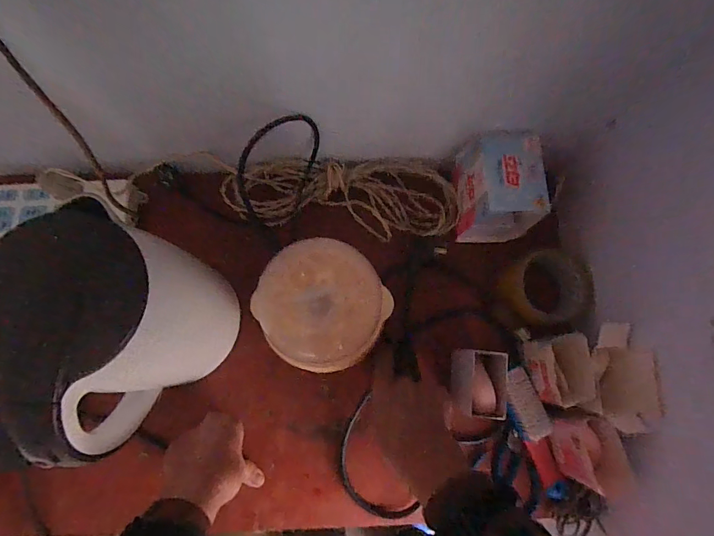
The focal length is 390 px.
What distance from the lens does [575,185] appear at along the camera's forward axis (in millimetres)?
457

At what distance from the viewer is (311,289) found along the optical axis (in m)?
0.42

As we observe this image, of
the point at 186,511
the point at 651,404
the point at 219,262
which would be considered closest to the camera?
the point at 186,511

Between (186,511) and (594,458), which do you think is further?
(594,458)

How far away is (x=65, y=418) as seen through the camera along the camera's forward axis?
0.29 metres

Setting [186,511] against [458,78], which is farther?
[458,78]

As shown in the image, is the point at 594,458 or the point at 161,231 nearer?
the point at 594,458

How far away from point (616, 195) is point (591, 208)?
31 millimetres

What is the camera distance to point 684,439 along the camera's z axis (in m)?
0.36

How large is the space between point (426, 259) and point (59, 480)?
51.7cm

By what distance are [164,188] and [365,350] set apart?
0.34 meters

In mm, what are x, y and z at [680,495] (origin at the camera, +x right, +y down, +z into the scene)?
(298, 209, 364)

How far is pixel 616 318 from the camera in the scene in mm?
427

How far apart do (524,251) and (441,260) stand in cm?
9.8

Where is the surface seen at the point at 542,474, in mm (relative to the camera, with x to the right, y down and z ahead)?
(221, 245, 470)

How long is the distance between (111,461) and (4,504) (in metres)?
0.11

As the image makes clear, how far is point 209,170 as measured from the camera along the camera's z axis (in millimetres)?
544

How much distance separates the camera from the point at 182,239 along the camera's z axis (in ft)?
1.88

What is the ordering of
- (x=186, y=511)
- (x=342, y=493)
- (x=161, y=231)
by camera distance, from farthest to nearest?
1. (x=161, y=231)
2. (x=342, y=493)
3. (x=186, y=511)

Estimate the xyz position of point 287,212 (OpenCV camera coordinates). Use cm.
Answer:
(-9.2, -7.4, 52.6)

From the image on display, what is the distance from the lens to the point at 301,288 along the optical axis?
414 mm

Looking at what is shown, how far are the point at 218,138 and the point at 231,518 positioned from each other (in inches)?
18.37

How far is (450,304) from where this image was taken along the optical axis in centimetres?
49.9
